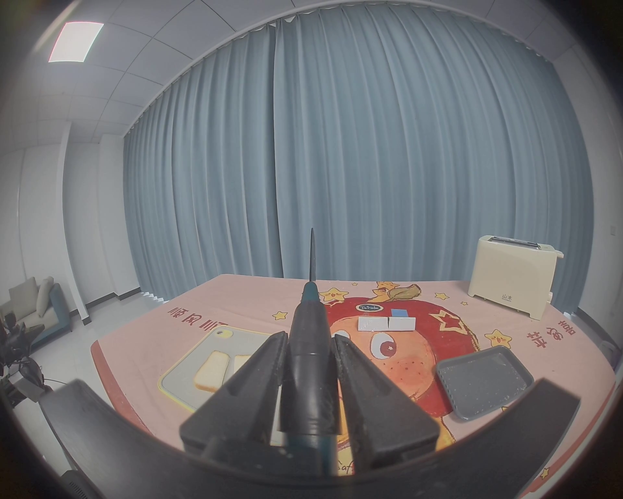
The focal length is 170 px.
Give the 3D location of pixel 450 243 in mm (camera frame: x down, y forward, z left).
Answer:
(-40, 847, -836)

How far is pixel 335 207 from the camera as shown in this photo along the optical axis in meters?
1.025

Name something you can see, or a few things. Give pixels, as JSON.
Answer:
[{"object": "dark plate", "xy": [484, 383]}]

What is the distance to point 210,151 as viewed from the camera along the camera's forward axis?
1.150 meters

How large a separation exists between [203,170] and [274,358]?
1.626m

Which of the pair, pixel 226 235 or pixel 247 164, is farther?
pixel 226 235

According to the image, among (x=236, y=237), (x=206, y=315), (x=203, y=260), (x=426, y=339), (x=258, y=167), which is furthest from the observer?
(x=203, y=260)

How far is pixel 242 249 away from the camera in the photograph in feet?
4.140

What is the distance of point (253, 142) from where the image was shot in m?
1.022

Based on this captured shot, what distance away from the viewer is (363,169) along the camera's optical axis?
914mm

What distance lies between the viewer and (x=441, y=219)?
822 millimetres

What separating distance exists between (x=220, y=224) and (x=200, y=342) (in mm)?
1223

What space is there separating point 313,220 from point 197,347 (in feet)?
2.918

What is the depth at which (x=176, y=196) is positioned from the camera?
137.0 centimetres

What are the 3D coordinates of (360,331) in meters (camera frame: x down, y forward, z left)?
(0.166, 0.317, -0.100)

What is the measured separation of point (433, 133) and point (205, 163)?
1650 millimetres

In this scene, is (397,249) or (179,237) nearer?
(397,249)

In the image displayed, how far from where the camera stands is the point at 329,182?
101.2cm
